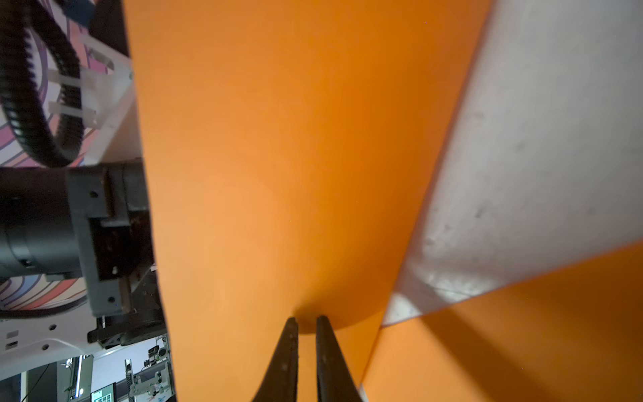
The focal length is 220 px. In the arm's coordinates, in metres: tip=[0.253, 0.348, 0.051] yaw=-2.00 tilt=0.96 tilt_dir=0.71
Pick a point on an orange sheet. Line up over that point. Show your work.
Orange sheet: at (543, 339)
Where the gripper would land: (338, 315)
Error right in the image ≈ 0.063 m
Error up in the image ≈ 0.016 m (as if seen from straight overhead; perspective puts the point's pixel below the landing spot)
Image right, in the arm's axes = (cos(yaw), sin(yaw)) = (cos(-2.00), sin(-2.00)) = (-0.416, -0.909)
Image up, in the arm's axes = (-sin(yaw), cos(yaw)) = (0.909, -0.416)
Move = error right × image right + error up × image up = 0.063 × (-0.416, -0.909) + 0.016 × (0.909, -0.416) = (-0.012, -0.064) m
New position = tip + move = (0.253, 0.348) + (-0.012, -0.064) = (0.241, 0.284) m
Length of the move = √((-0.012)² + (-0.064)²) = 0.065 m
Lined up before the move (within 0.02 m)? 0.065 ≥ 0.02, so no
